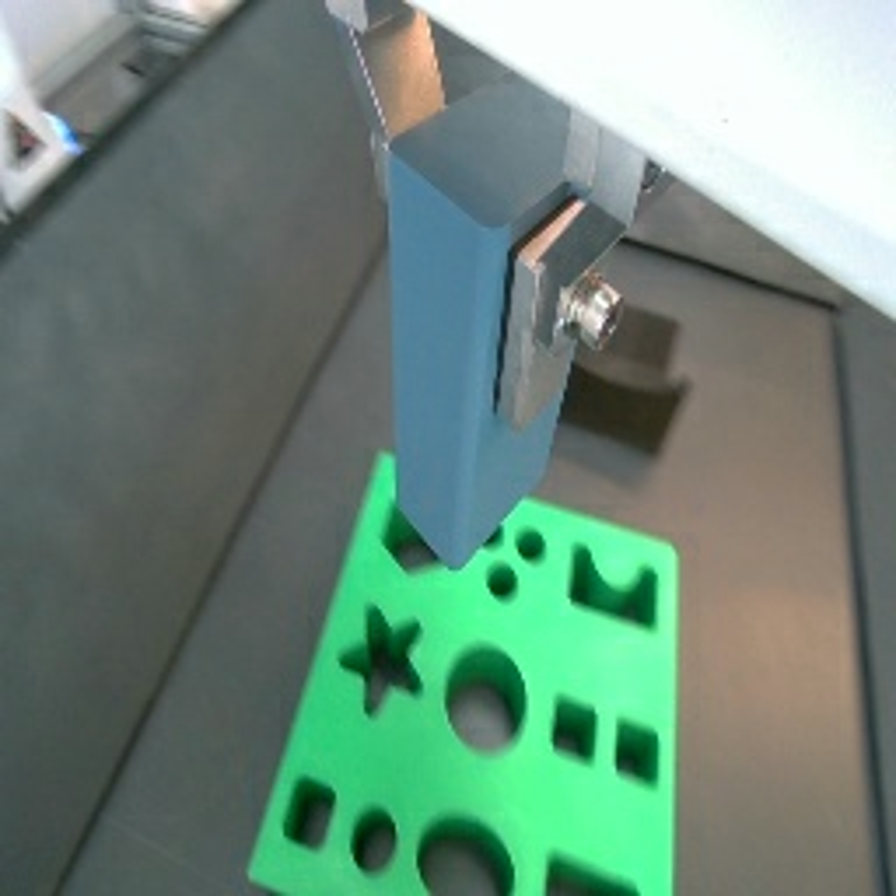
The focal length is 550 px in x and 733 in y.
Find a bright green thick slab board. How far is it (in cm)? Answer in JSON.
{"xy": [565, 624], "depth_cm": 37.3}
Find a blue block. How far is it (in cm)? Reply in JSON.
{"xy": [467, 183], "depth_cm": 11.5}
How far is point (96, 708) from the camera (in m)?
0.359
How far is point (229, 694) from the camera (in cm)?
39.4
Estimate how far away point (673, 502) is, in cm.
48.1
